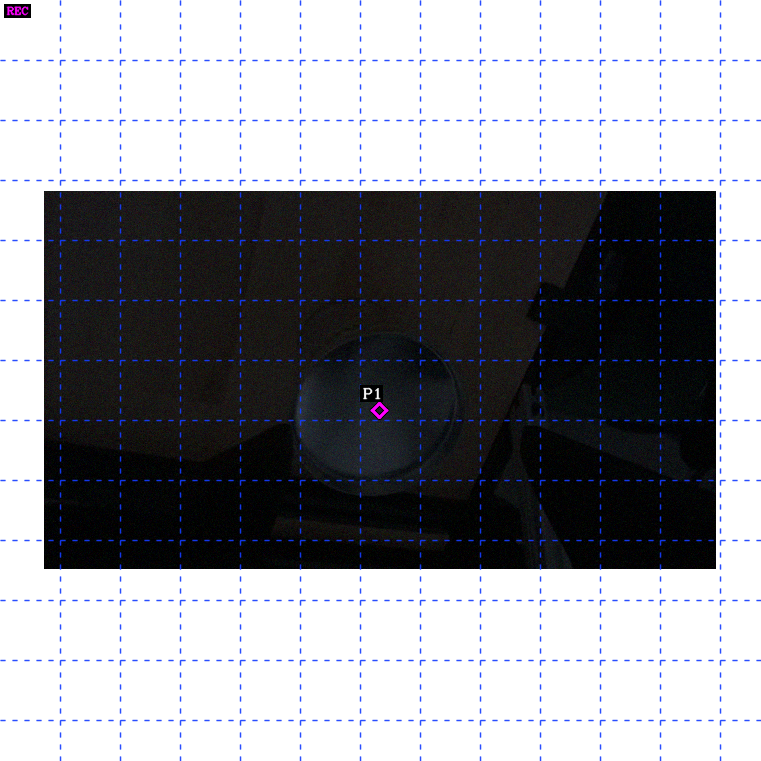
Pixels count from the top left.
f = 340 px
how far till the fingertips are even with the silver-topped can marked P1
about 2.1cm
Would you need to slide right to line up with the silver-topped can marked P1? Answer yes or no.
no
